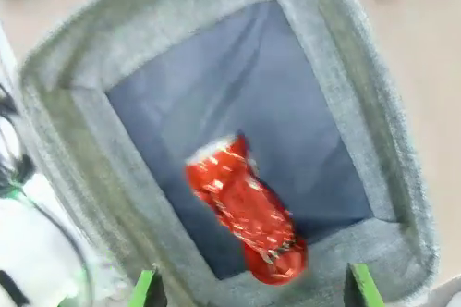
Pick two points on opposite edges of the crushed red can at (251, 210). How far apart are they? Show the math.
Real size ≈ 4.4 cm
Endpoints: (226, 226), (276, 196)
Apparent size = sqrt((276 - 226)^2 + (226 - 196)^2) = 58 px
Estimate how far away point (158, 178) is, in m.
0.283
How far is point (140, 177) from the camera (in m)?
0.280
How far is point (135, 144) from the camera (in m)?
0.273
